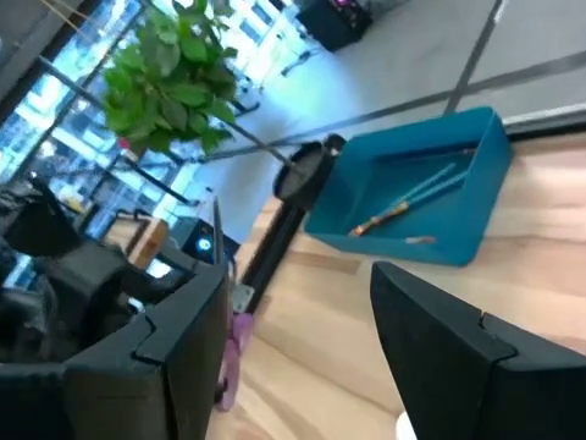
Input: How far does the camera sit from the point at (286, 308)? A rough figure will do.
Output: Roughly 65 cm from the viewpoint.
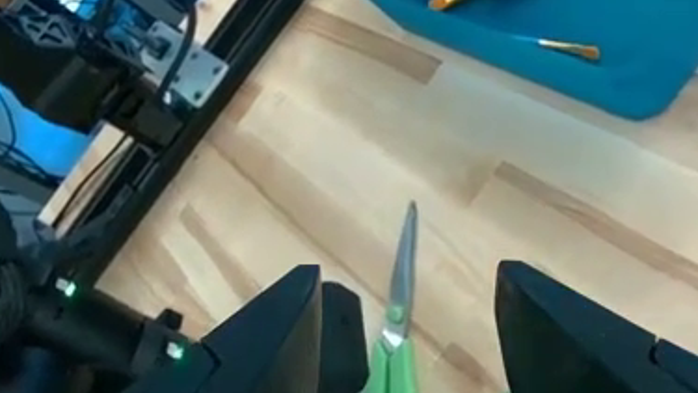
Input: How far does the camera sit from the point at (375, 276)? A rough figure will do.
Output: Roughly 41 cm from the viewpoint.
